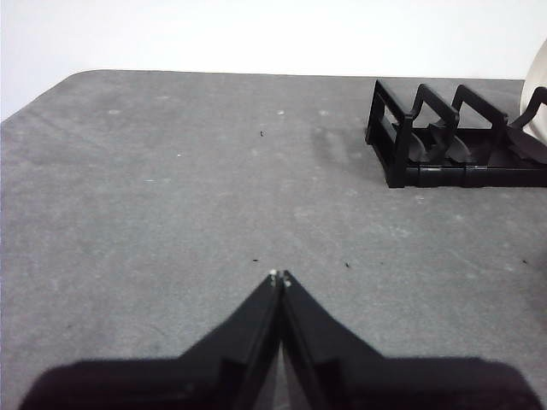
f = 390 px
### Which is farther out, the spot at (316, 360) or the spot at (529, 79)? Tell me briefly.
the spot at (529, 79)

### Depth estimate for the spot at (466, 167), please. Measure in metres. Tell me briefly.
Estimated at 0.405 m.

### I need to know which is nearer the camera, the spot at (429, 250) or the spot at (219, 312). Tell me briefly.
the spot at (219, 312)

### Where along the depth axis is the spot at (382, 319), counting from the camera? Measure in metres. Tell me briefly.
It's roughly 0.266 m from the lens.

